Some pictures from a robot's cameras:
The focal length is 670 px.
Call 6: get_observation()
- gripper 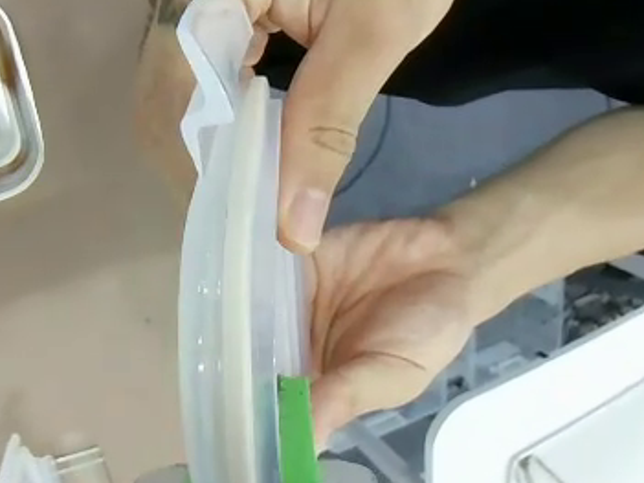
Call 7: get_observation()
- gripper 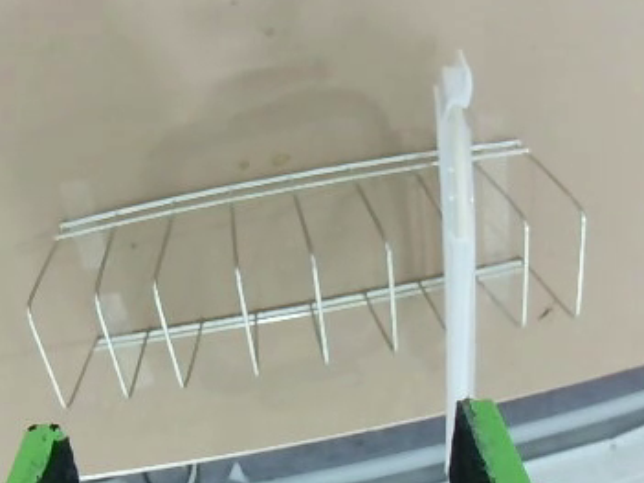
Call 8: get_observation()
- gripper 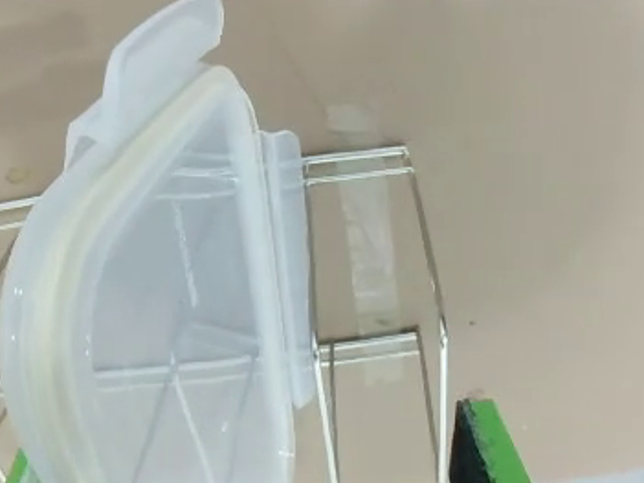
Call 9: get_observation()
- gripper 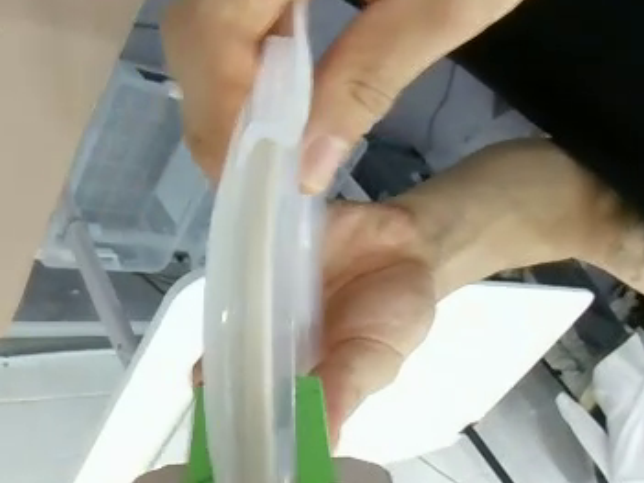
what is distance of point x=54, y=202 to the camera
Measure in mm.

About 505 mm.

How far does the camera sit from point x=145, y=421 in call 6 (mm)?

I'd say 505 mm.

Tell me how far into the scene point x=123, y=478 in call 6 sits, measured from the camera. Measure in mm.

About 509 mm from the camera.

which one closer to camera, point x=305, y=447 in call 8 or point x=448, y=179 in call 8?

Point x=448, y=179 in call 8 sits closer.

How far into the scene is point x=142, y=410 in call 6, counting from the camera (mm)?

Roughly 502 mm from the viewpoint.

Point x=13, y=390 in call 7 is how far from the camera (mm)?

453 mm, roughly.

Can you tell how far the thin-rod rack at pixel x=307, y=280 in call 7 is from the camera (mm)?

439 mm.

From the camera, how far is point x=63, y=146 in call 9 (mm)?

It's roughly 475 mm from the lens.

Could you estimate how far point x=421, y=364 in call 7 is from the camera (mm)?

It's about 471 mm away.

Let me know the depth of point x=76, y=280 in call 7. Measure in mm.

About 424 mm.

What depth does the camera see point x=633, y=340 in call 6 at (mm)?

About 870 mm from the camera.

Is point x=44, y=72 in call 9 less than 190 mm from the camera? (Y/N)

N

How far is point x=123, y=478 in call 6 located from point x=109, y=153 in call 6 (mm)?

Close to 265 mm.

